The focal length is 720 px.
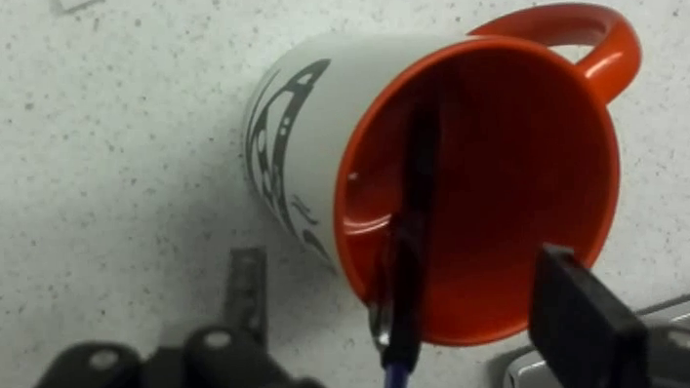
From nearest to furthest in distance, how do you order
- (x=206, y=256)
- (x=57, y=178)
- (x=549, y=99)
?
(x=549, y=99) → (x=57, y=178) → (x=206, y=256)

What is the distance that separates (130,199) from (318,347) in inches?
3.90

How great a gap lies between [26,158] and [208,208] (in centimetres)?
6.6

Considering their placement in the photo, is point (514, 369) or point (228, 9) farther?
point (514, 369)

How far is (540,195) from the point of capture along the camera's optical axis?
222 millimetres

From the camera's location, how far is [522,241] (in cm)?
22.0

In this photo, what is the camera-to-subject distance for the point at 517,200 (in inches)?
9.03

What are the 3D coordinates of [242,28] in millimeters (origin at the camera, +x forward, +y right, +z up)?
(253, -37, 59)

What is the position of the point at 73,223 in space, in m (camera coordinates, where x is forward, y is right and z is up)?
(0.245, -0.096, -0.011)

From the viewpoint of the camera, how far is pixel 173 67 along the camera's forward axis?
24.7 centimetres

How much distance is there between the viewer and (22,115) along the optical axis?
23.2cm

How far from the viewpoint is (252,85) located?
0.848ft

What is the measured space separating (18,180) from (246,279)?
13.0cm

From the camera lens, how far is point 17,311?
0.245 meters

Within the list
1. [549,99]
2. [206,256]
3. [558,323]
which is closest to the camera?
[558,323]

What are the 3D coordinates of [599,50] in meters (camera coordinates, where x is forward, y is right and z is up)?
(0.214, 0.072, 0.041)

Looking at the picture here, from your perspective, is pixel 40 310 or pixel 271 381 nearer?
pixel 271 381

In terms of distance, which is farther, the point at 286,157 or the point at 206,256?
the point at 206,256

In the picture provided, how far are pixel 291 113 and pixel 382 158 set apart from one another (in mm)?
67

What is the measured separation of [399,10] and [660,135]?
0.137 metres

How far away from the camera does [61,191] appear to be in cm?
24.2

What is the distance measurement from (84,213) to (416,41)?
131 mm

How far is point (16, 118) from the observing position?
0.758ft
